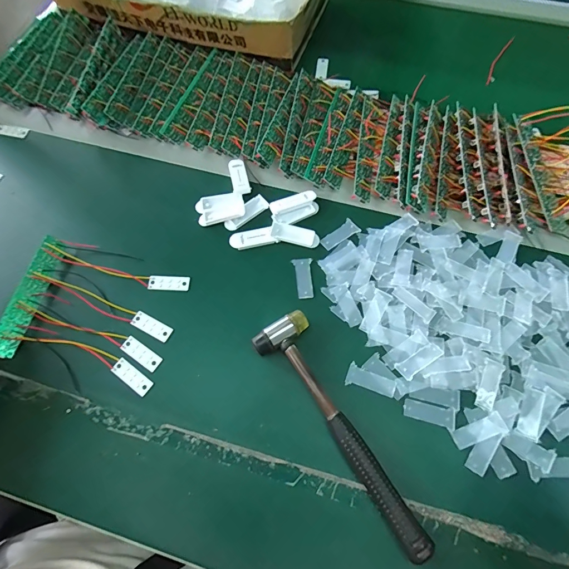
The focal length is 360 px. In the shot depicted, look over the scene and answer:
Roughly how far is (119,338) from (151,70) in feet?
1.305

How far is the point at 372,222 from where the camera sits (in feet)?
1.405

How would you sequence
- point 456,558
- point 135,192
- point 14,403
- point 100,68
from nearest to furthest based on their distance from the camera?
point 456,558
point 14,403
point 135,192
point 100,68

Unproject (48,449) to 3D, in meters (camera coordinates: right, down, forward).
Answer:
(-0.230, 0.160, 0.346)

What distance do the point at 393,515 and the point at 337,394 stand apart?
0.362 feet

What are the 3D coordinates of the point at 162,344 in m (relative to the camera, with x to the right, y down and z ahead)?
(-0.131, 0.064, 0.381)

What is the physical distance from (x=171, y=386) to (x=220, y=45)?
1.632ft

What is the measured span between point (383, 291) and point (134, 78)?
45.5cm

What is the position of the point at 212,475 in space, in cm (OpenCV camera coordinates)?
(-6.7, 17.8, 33.2)

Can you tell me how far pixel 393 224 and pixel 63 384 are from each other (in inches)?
15.81

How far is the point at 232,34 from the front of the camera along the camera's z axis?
20.32 inches

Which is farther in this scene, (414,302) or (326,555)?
(414,302)

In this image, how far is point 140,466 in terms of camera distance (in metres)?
0.338

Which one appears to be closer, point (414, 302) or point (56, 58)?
point (414, 302)

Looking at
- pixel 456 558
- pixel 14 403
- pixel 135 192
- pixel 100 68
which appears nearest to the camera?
pixel 456 558

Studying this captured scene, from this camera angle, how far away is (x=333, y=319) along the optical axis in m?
0.388

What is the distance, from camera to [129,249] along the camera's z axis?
0.430 m

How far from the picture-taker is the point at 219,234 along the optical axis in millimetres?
429

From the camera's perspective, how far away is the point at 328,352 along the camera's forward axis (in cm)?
37.2

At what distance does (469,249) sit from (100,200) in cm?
45.5

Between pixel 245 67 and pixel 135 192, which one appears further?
pixel 245 67

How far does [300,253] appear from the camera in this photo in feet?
1.366

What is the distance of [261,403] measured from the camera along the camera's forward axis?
0.356 metres
